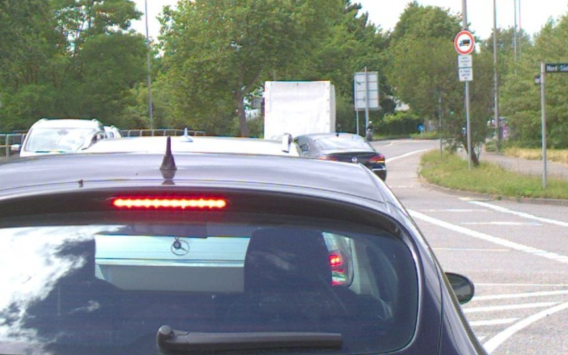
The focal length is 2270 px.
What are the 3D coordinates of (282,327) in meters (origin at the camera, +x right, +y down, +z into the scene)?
(0.00, 0.36, 5.44)

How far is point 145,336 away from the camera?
5450 millimetres

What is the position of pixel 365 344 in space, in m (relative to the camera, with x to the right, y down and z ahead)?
(0.19, 0.39, 5.35)

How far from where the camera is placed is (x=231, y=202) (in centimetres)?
529

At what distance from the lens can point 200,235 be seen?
5.15 m

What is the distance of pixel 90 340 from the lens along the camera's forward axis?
5309 mm

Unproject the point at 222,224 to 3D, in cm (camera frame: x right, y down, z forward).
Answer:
(-14, 10, 514)

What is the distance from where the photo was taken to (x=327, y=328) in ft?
18.0

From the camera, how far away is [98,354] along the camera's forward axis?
5.36 meters

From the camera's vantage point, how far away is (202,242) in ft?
16.7

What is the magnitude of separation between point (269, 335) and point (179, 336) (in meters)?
0.23

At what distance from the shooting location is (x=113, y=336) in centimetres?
539

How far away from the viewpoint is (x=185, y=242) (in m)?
5.11
